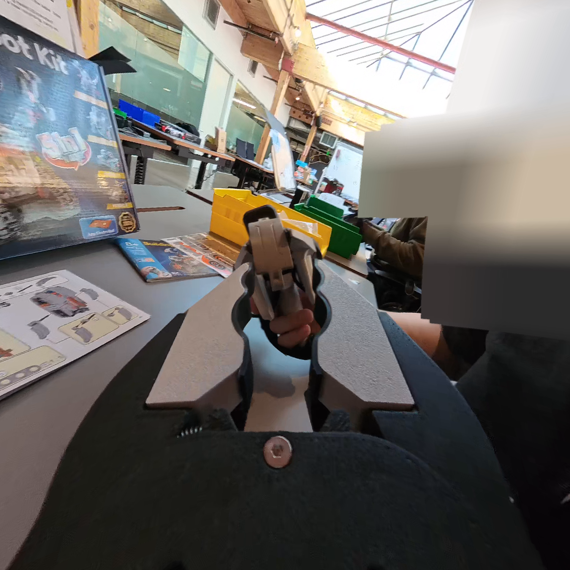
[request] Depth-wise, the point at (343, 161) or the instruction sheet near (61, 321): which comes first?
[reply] The instruction sheet near (61, 321) is the nearer one.
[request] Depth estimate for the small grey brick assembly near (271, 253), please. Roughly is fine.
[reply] 153 millimeters.
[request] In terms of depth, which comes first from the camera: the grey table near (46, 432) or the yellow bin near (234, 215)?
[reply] That would be the grey table.
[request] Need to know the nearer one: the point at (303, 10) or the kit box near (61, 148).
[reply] Going with the kit box near (61, 148).
